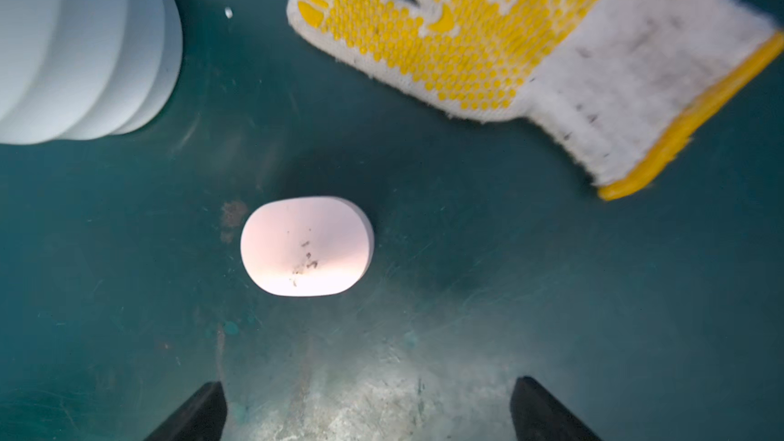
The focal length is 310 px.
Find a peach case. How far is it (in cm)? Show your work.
Position in the image: (307, 247)
Endpoints: (240, 250), (374, 243)
Size in the image = sqrt((374 - 240)^2 + (250 - 243)^2) = 134 px
Physical size ≈ 6.0 cm
Distance from the camera = focal length * physical size / size in the image = 310 * 6.0 / 134 = 13.9 cm
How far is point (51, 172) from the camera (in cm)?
18.3
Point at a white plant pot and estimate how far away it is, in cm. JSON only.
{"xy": [39, 57], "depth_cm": 10.6}
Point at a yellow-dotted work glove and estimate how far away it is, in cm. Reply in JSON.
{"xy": [534, 51], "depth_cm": 12.0}
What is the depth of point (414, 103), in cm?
14.2
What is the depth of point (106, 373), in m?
0.187
